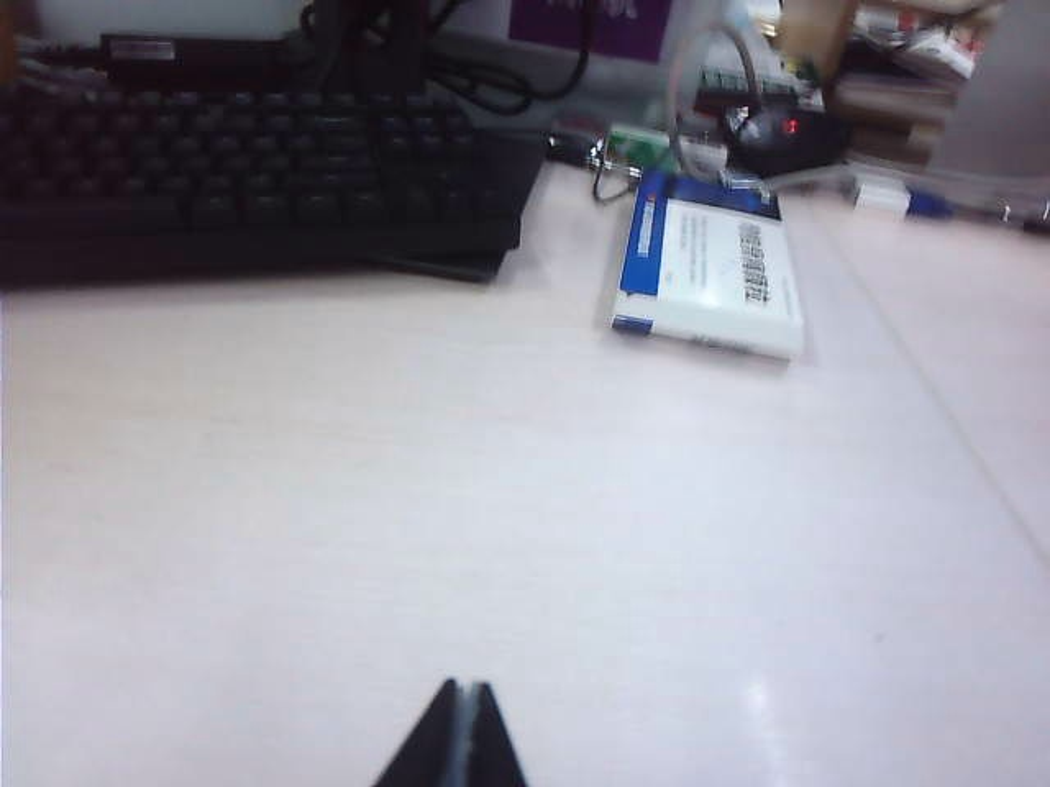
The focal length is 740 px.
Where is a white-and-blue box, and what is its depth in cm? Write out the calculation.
Pixel: (709, 271)
Opposite edges: (626, 248), (794, 278)
Apparent size = √((794 − 626)² + (278 − 248)²) = 171 px
Real size ≈ 9.6 cm
Depth = focal length × real size ÷ apparent size = 740 × 9.6 ÷ 171 = 41.5 cm
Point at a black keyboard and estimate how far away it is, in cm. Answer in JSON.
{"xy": [248, 182], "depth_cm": 36.6}
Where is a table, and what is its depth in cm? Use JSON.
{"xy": [494, 543], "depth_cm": 26.9}
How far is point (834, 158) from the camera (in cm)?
58.6
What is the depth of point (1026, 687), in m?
0.251
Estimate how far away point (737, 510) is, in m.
0.299
